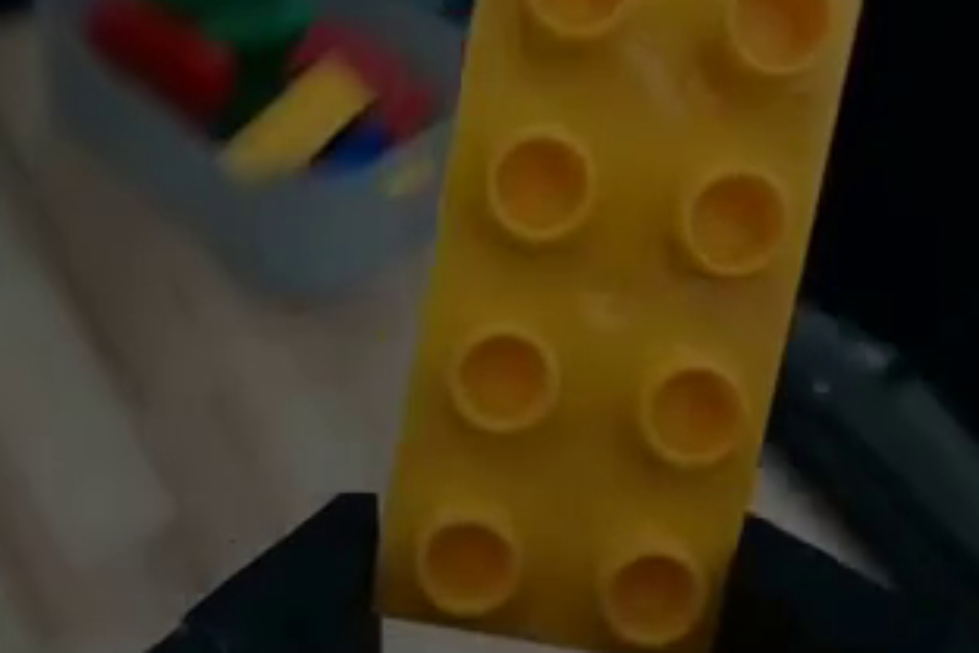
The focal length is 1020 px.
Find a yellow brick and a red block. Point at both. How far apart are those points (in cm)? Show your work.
Yellow brick: at (663, 23), depth ≈ 8.5 cm
Red block: at (145, 42), depth ≈ 45.6 cm
Gap in the image plane ≈ 19.0 cm
Depth gap = 45.6 - 8.5 = 37.1 cm
Distance = √(gap in the image plane² + depth gap²) = √(19.0² + 37.1²) = 41.7 cm
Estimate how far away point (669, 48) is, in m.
0.085
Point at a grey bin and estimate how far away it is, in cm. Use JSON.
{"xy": [305, 230], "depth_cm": 42.2}
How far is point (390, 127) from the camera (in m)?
0.468
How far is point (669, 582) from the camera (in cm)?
9.2
